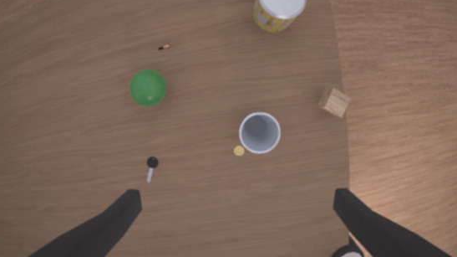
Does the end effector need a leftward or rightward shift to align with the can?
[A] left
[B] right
B

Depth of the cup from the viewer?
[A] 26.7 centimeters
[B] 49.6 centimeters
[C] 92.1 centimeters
B

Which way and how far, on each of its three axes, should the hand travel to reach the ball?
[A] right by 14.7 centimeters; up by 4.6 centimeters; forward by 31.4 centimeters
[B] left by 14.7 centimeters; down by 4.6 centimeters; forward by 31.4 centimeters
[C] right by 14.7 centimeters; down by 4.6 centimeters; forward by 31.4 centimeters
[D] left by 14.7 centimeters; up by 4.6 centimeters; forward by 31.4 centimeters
D

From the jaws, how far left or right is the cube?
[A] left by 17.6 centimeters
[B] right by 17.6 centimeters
B

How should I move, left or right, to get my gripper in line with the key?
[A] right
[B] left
B

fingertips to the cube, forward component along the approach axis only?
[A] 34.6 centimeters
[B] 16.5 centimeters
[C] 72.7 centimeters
A

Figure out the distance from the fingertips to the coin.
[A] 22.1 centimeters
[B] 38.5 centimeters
B

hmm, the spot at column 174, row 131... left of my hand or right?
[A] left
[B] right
A

